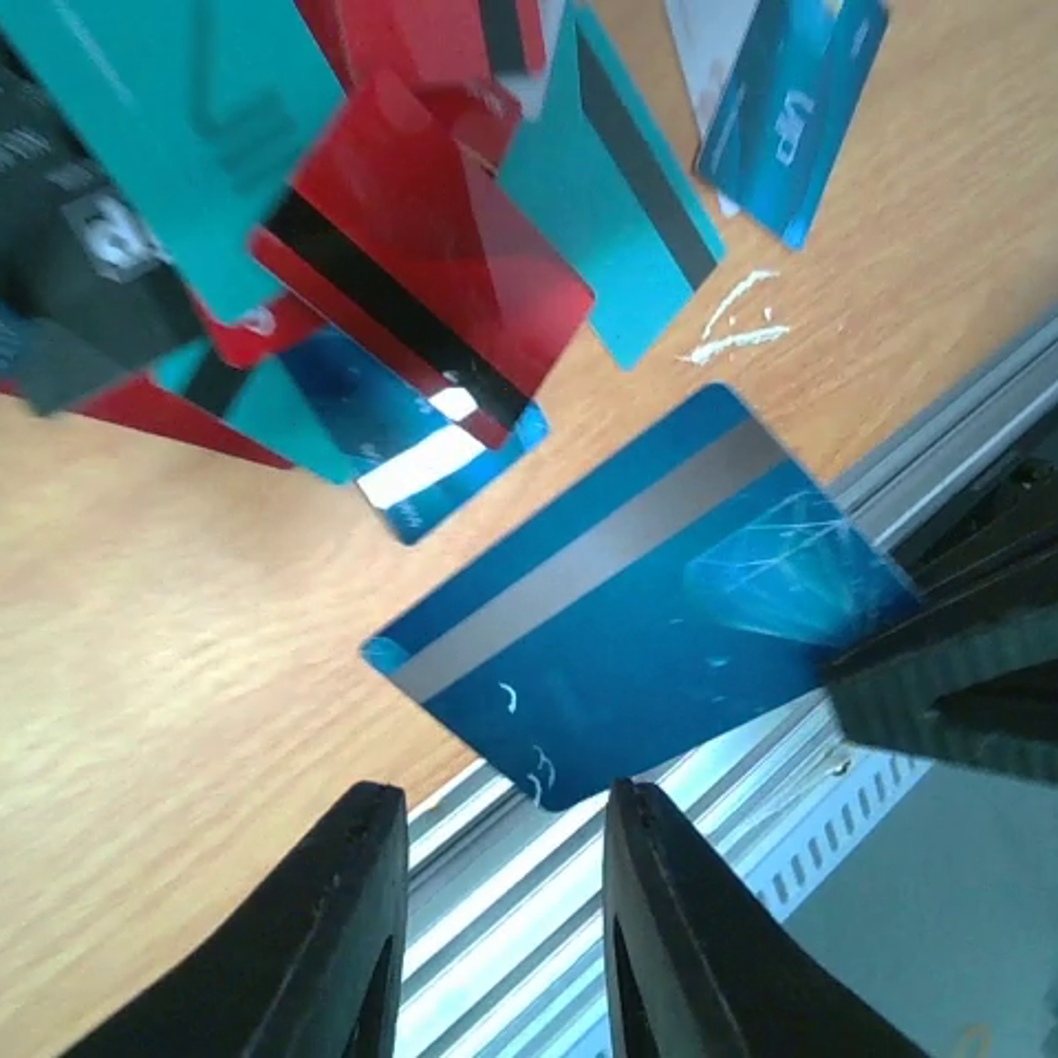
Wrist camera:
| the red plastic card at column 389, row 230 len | 3.3 inches. |
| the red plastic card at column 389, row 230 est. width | 2.1 inches. |
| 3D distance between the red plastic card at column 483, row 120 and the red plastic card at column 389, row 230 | 1.5 inches. |
